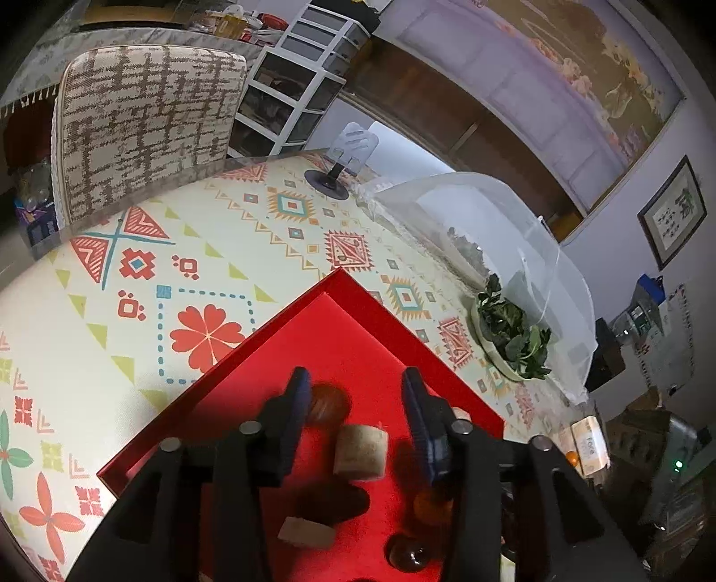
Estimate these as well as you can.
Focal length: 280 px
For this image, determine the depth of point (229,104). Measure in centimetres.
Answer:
41.4
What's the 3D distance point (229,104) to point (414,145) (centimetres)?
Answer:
59.4
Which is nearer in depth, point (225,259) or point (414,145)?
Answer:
point (225,259)
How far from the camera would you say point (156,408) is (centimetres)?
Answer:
12.0
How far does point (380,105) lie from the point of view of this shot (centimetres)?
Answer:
125.7
